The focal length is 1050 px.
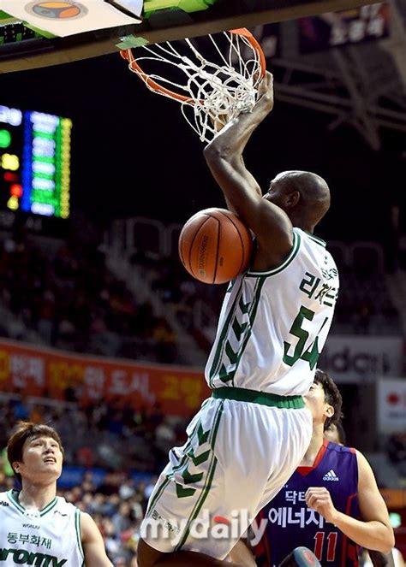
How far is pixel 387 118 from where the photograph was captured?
24203 millimetres

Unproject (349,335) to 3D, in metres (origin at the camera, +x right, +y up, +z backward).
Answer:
(3.16, -1.12, -22.56)

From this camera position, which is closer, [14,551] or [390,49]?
[14,551]

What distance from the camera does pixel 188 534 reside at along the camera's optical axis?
14.0 feet

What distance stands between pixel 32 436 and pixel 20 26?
2.11 metres

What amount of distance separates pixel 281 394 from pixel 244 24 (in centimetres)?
155

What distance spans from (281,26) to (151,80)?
1351cm

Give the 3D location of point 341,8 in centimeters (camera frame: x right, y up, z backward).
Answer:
(54, 108, -412)

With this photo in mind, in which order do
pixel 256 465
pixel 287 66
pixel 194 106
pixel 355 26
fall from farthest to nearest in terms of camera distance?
pixel 287 66
pixel 355 26
pixel 194 106
pixel 256 465

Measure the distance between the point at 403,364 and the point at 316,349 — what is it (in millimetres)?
18483

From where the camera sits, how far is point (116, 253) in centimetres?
2233

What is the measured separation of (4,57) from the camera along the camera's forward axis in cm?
493

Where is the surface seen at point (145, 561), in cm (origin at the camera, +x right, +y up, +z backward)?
(-24, -114, -431)

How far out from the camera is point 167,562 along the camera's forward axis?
4.27 meters

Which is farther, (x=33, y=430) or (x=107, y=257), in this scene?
(x=107, y=257)

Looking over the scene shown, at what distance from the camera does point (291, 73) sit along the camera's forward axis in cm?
2264

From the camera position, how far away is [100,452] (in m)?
17.0

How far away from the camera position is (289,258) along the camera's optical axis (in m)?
4.34

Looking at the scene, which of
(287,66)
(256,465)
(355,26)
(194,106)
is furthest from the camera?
(287,66)

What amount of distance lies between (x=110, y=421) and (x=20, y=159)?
5254mm

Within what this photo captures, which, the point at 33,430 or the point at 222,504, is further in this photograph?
the point at 33,430

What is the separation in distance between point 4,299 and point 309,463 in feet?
46.2

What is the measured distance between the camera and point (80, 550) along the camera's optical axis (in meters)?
5.44
